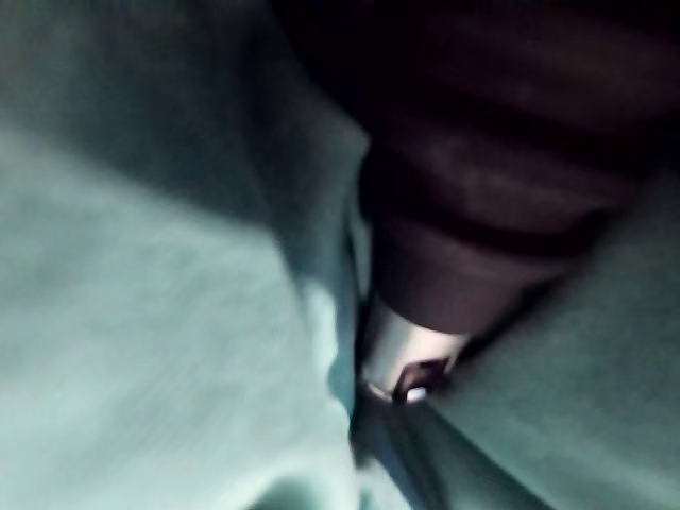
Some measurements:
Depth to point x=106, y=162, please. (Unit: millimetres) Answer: Close to 45 millimetres.
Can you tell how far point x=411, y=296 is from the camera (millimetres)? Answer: Estimated at 63 millimetres.
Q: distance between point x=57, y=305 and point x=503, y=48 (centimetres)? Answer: approx 7.1 centimetres
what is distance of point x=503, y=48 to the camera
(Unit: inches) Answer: Its depth is about 1.7 inches.
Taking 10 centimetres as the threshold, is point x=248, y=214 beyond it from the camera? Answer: No
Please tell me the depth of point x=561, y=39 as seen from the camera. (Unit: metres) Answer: About 0.041 metres.
